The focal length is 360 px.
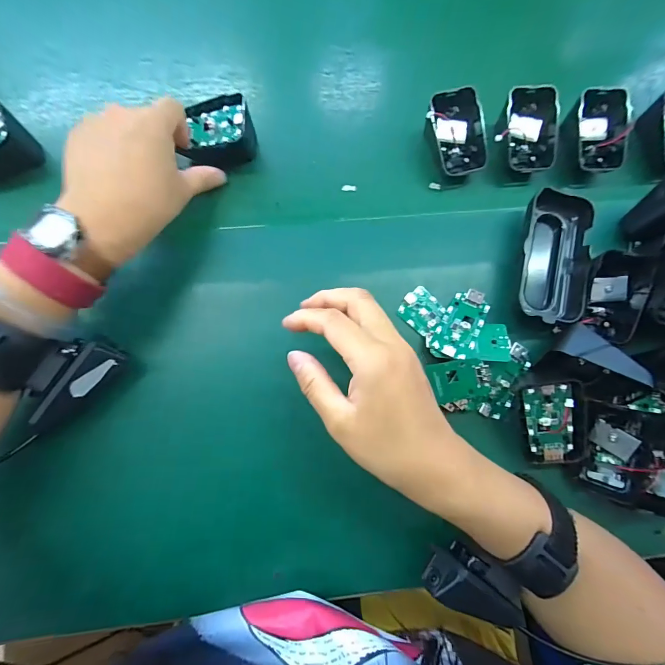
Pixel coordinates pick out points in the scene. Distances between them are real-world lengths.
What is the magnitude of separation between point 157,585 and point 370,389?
24.3 centimetres

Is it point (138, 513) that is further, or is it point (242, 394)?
point (242, 394)

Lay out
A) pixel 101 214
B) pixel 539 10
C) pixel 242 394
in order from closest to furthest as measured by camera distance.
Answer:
pixel 101 214 → pixel 242 394 → pixel 539 10

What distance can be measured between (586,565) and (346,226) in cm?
33.7

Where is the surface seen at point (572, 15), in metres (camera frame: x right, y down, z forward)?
(0.449, -0.593, 0.666)

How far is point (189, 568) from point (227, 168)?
1.130ft

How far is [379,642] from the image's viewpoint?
19.9cm

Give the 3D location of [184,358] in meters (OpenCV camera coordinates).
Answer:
(-0.135, 0.024, 0.324)

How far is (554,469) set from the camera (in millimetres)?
284

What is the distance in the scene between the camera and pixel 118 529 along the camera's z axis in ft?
0.91

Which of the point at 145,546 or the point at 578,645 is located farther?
the point at 145,546

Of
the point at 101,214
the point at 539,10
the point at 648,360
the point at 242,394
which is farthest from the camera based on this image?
the point at 539,10

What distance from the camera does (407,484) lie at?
0.668 ft

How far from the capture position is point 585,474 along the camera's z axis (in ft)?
0.93

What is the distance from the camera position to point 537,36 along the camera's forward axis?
720mm

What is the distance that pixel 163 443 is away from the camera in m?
0.31

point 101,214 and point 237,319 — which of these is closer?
point 101,214

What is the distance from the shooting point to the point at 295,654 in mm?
213

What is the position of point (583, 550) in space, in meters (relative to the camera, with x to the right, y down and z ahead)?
(0.177, 0.154, 0.251)

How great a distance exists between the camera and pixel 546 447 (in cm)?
27.1

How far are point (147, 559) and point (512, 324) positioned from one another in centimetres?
36.0

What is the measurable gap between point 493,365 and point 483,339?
2.4 centimetres

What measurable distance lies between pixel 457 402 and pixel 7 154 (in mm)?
432
